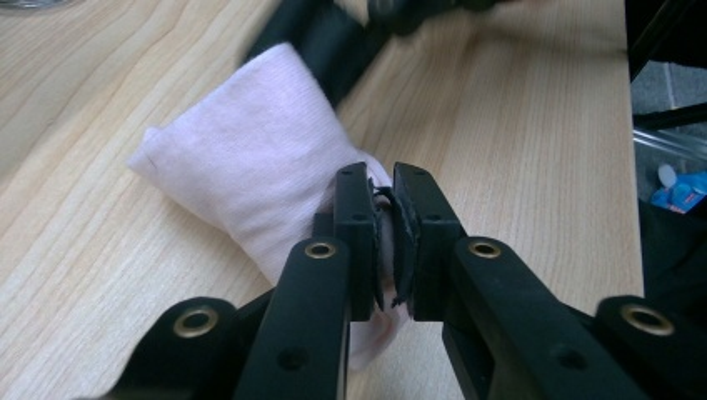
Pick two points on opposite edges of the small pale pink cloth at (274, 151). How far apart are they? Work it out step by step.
Real span ≈ 4.8 cm
Opposite edges: (200, 216), (328, 105)
Span in pixels = √((328 - 200)² + (216 - 105)²) = 169 px
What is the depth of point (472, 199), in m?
0.144
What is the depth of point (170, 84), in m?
0.160
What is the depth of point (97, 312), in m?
0.110
